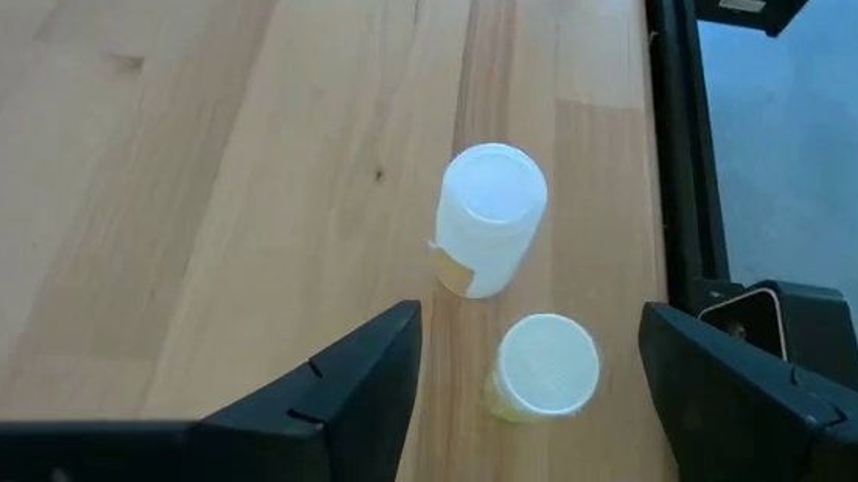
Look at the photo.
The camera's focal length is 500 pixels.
<question>Find the true width of the white cap near <547, 370>. Answer in mm. Answer in a sentence.</question>
<answer>The white cap near <547, 370> is approximately 27 mm in width.</answer>
<question>Looking at the white-topped bottle near <491, 199>, how wide is it? Answer in mm. Answer in a sentence.</question>
<answer>A gripper closing on the white-topped bottle near <491, 199> needs an opening of about 31 mm.</answer>
<question>What's the distance from my viewpoint to the white cap near <547, 370>? Answer in mm. Answer in a sentence.</question>
<answer>Along the camera's viewing axis, the white cap near <547, 370> is 130 mm out.</answer>
<question>what is distance of the white-topped bottle near <491, 199> to the camera
Answer in mm. Answer in a sentence.</question>
<answer>From the lens, the white-topped bottle near <491, 199> is about 149 mm away.</answer>
